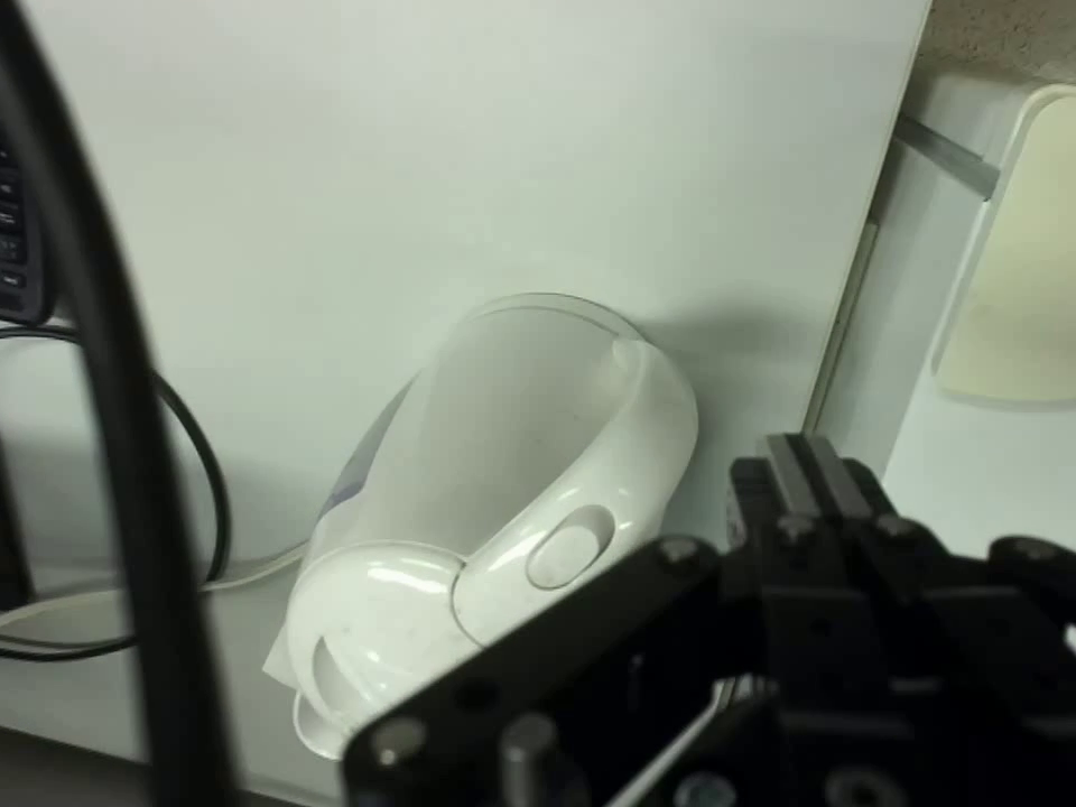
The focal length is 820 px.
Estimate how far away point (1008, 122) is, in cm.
29.2
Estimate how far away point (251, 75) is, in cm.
44.1
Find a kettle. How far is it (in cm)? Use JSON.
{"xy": [511, 414], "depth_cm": 33.4}
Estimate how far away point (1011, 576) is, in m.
0.12
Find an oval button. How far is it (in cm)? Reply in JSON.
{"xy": [567, 553], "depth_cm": 26.1}
